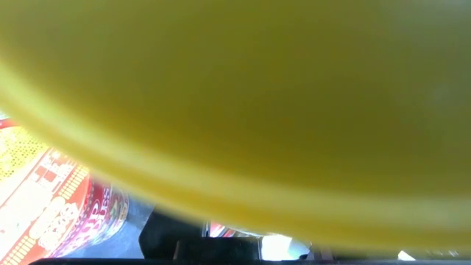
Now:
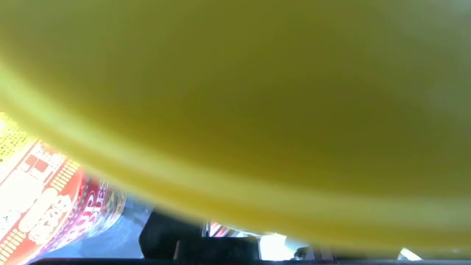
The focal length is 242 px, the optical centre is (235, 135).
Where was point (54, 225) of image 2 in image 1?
[62, 232]
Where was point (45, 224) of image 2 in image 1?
[54, 230]
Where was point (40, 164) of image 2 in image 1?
[48, 174]
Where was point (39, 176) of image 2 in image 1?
[48, 185]
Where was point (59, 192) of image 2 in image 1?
[66, 200]
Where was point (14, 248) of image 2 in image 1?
[25, 253]
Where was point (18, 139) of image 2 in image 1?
[28, 151]
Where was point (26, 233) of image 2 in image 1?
[36, 240]
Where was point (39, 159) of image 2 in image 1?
[48, 170]
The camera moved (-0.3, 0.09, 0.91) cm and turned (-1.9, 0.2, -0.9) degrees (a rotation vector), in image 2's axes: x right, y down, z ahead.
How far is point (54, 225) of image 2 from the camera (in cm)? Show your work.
Match in image 1: (62, 232)
Lens distortion: small
Without the rotation = (62, 232) rotated by (1.9, -0.2, 0.9) degrees = (61, 220)
Parallax in x = 61 − 54 = 7 px, too small to triangulate
Estimated depth ≈ 11.9 cm
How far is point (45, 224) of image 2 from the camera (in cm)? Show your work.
Match in image 1: (54, 230)
Lens distortion: small
Without the rotation = (54, 230) rotated by (1.9, -0.2, 0.9) degrees = (53, 218)
Parallax in x = 53 − 45 = 8 px, too small to triangulate
Estimated depth ≈ 11.9 cm
